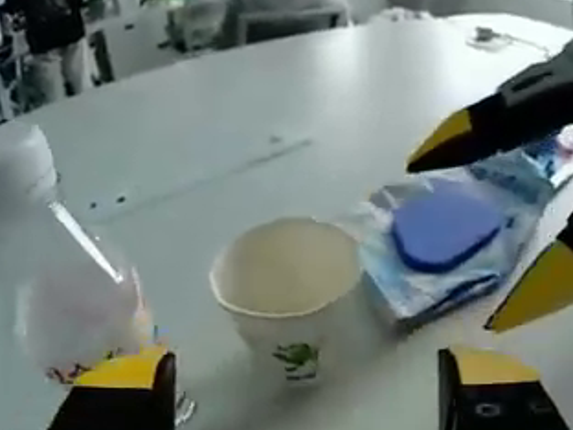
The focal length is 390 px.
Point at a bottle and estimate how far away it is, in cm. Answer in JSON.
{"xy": [79, 315], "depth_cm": 10.9}
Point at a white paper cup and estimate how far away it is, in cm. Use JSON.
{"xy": [287, 280], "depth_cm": 20.8}
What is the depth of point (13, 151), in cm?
8.8
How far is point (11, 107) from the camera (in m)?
2.03
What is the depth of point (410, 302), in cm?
23.7
